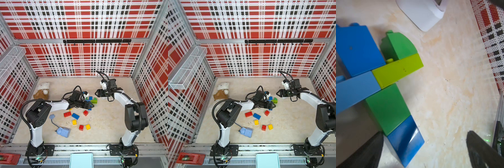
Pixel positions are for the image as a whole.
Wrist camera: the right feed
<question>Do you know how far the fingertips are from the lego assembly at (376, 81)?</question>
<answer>7.0cm</answer>
